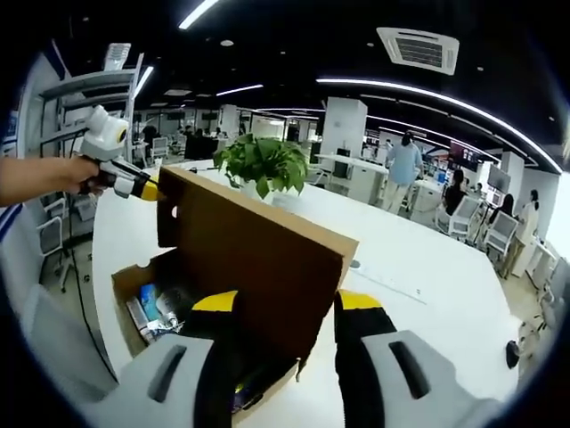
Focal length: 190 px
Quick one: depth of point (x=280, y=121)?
It's 18.3 ft away.
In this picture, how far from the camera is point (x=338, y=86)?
Approximately 13.6 ft.
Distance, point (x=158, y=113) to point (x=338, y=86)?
~19.4 ft
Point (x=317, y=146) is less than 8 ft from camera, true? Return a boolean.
false
